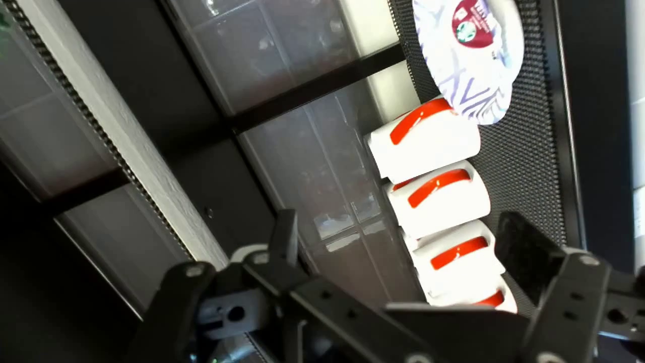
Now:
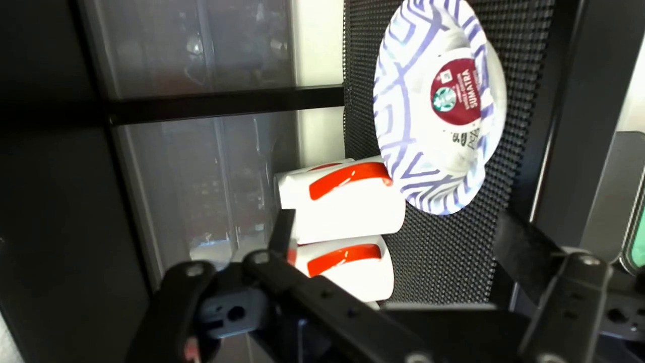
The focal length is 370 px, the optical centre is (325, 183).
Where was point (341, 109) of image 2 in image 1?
[404, 62]
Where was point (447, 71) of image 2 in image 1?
[461, 9]
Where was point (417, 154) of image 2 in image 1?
[469, 80]
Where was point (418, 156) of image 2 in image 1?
[470, 82]
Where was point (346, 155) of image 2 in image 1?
[421, 101]
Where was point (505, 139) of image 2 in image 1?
[529, 45]
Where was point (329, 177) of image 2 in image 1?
[403, 122]
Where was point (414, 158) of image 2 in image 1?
[468, 84]
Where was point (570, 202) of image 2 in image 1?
[602, 78]
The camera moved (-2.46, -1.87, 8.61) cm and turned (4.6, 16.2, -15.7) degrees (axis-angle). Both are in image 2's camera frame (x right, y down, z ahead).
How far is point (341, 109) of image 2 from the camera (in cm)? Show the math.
Same point in image 1: (404, 62)
Lens distortion: small
With the camera's turn undone = (404, 62) rotated by (-4.6, -16.2, 15.7) degrees = (323, 108)
Parallax in x = 323 - 341 = -18 px
Pixels from centre = 323 - 325 = -2 px
Depth = (focal length * move right - pixels from centre * move ahead) / parallax = (370 * (-2.46) - (-2) * 8.61) / (-18) = (-910.2 - (-17.22)) / (-18) = -892.98 / (-18) = 49.6 cm
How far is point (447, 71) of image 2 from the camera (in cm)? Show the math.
Same point in image 1: (461, 9)
Lens distortion: small
With the camera's turn undone = (461, 9) rotated by (-4.6, -16.2, 15.7) degrees = (383, 80)
Parallax in x = 383 - 447 = -64 px
Pixels from centre = 383 - 325 = 58 px
Depth = (focal length * move right - pixels from centre * move ahead) / parallax = (370 * (-2.46) - 58 * 8.61) / (-64) = (-910.2 - 499.38) / (-64) = -1409.58 / (-64) = 22.0 cm
